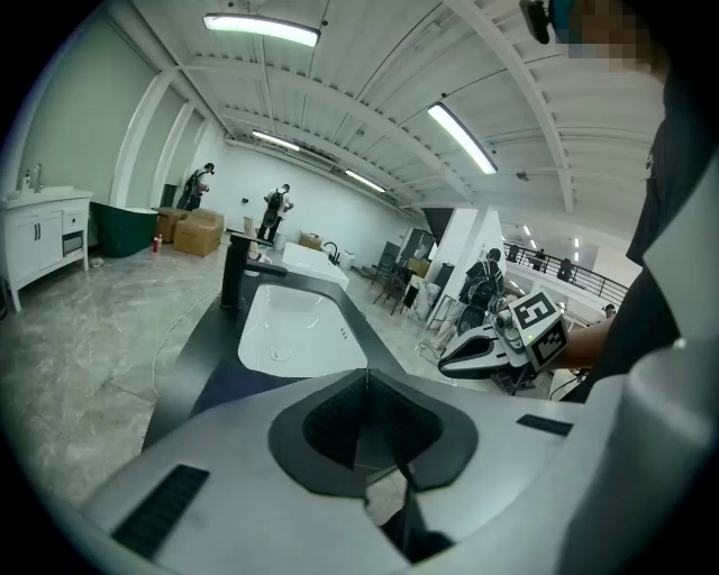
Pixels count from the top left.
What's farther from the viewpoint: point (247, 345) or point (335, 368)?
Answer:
Point (335, 368).
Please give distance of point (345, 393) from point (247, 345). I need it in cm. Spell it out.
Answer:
Thirty-four centimetres.
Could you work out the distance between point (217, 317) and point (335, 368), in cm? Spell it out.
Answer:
Thirty-three centimetres.
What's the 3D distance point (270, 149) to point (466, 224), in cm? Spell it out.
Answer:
Five hundred twenty-seven centimetres.
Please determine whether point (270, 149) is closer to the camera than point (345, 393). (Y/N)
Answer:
N.
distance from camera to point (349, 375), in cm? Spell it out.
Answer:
Ten centimetres.
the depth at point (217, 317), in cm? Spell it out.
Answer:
Thirty-one centimetres.
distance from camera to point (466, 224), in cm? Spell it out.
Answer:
Three hundred thirty-one centimetres.
